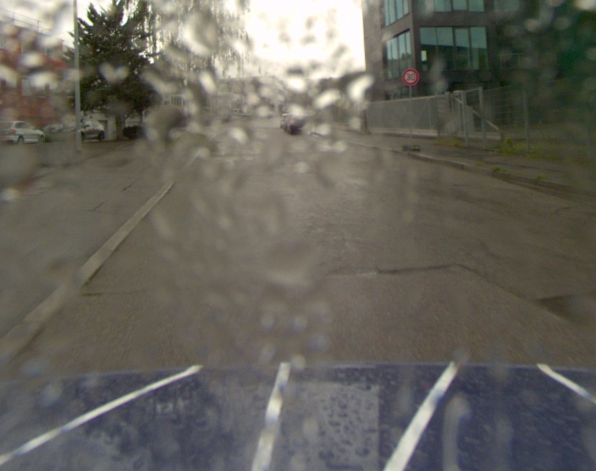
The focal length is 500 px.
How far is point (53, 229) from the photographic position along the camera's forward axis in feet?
25.0

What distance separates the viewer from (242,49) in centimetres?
3318

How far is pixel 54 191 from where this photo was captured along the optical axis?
11308mm

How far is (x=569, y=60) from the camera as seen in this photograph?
3306cm

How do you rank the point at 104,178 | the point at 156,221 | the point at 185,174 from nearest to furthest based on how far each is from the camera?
1. the point at 156,221
2. the point at 104,178
3. the point at 185,174

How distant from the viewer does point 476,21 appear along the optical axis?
33536mm

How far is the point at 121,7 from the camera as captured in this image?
27191 mm

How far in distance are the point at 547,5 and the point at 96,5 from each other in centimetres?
3164

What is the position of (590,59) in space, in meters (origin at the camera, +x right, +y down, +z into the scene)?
(18.50, -11.04, 30.40)

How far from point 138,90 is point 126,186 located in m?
21.0

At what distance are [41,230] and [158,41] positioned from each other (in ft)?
88.4

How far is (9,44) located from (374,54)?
28.9 metres

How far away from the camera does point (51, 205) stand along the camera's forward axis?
9638 millimetres

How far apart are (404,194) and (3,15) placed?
3729cm

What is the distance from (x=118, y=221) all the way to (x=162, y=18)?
101 feet

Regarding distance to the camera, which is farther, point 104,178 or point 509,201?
point 104,178

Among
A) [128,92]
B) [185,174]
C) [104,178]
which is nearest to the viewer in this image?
[104,178]

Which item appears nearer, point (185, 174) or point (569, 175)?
point (569, 175)

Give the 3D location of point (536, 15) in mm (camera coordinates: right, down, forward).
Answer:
(17015, -15426, 33405)

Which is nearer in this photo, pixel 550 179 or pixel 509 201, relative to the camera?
pixel 509 201

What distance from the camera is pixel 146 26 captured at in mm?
31075

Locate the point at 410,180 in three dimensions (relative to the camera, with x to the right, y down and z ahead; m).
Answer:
(2.65, -1.33, 12.01)

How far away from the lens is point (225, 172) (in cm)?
1538
